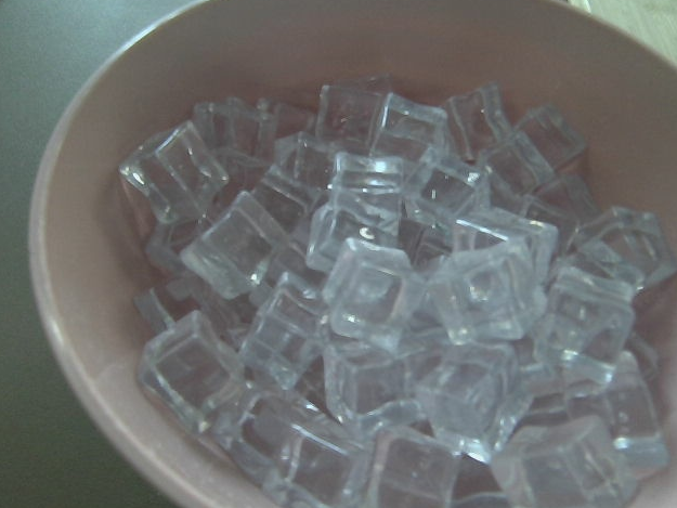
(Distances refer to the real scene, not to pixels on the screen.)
| direct distance the spot at pixel x=472, y=422–the spot at pixel x=143, y=459 | 0.086 m. |
| direct distance the spot at pixel x=304, y=425–the spot at pixel x=223, y=132 | 0.109 m. |
| direct distance the spot at pixel x=95, y=275–the spot at pixel x=604, y=220 | 0.170 m. |
| farther of the spot at pixel x=472, y=422 and the spot at pixel x=671, y=225 | The spot at pixel x=671, y=225. |
| range to the spot at pixel x=223, y=132 | 0.188 m. |
